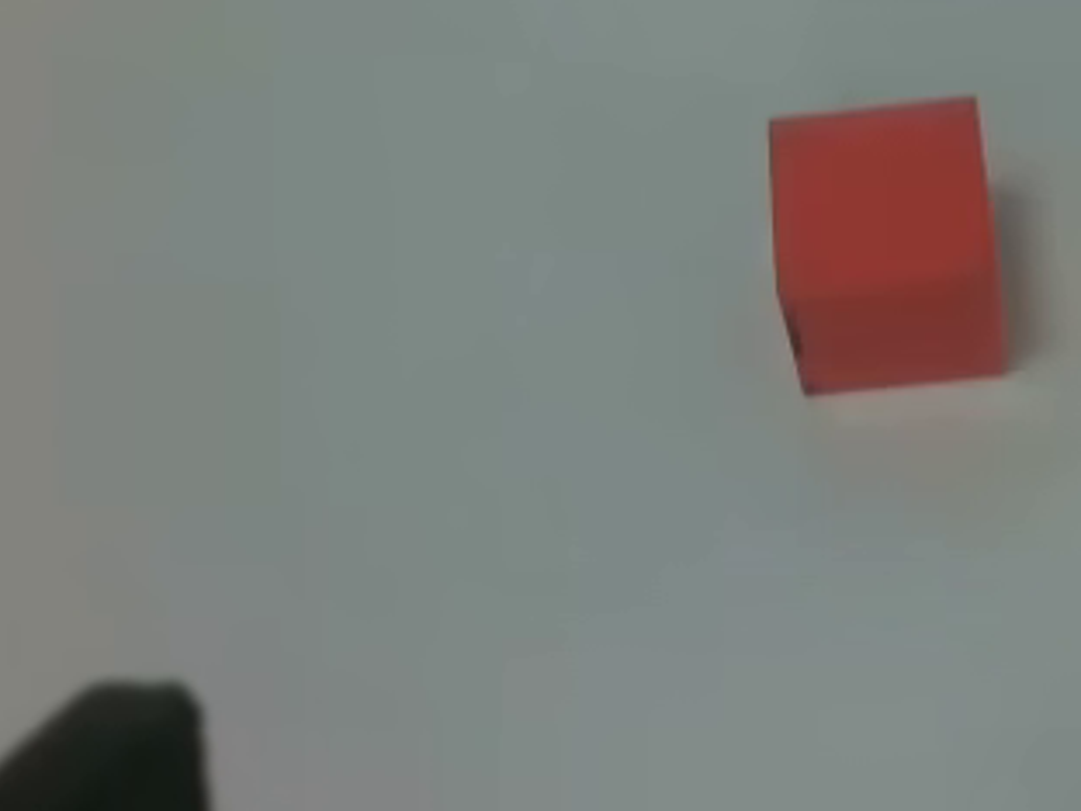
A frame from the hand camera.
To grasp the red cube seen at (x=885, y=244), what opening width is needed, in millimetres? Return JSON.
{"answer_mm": 39}
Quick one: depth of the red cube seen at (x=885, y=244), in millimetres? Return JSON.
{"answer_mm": 363}
